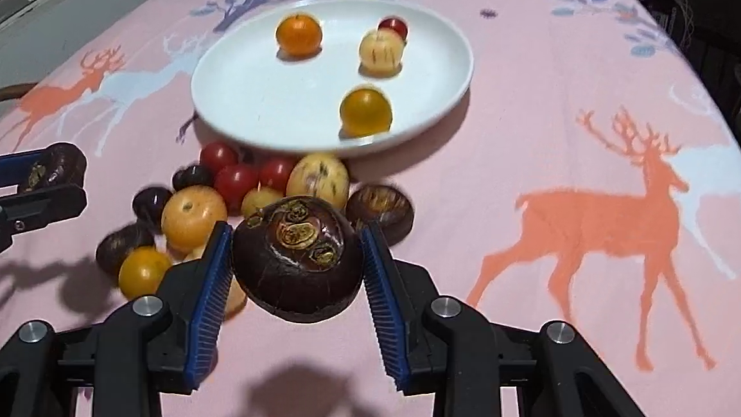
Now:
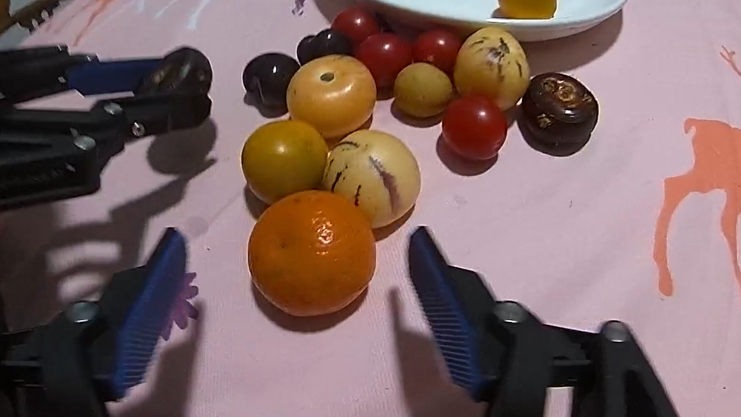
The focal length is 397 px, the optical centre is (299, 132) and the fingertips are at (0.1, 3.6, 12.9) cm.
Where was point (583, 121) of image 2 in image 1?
[398, 221]
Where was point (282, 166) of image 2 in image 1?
[145, 286]
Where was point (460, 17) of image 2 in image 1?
[292, 147]
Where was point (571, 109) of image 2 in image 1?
[385, 213]
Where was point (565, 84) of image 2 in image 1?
[380, 192]
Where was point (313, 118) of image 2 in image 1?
[178, 240]
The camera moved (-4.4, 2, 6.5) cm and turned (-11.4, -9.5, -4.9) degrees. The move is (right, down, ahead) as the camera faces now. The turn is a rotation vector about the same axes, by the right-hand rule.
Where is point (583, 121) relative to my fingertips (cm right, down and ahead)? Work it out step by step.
Same point in image 1: (398, 221)
Lens distortion: too large to triangulate
Estimated depth ~ 15.1 cm
Right of the camera ~ 13.4 cm
Down from the camera ~ -0.5 cm
Offset = (right, down, depth) - fingertips = (13.4, -0.5, 15.1) - (0.1, 3.6, 12.9) = (13.3, -4.1, 2.2) cm
Would closing now pinch that exact spot? no
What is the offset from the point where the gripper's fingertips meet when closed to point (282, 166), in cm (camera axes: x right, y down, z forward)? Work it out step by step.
Same point in image 1: (145, 286)
Lens distortion: too large to triangulate
Estimated depth ~ 15.9 cm
Right of the camera = (x - centre x) * depth / focal length = (282 - 299) * 15.9 / 397 = -0.7 cm
Down from the camera = (y - centre y) * depth / focal length = (166 - 132) * 15.9 / 397 = 1.4 cm
Offset = (right, down, depth) - fingertips = (-0.7, 1.4, 15.9) - (0.1, 3.6, 12.9) = (-0.8, -2.2, 3.0) cm
Would closing now pinch that exact spot? no
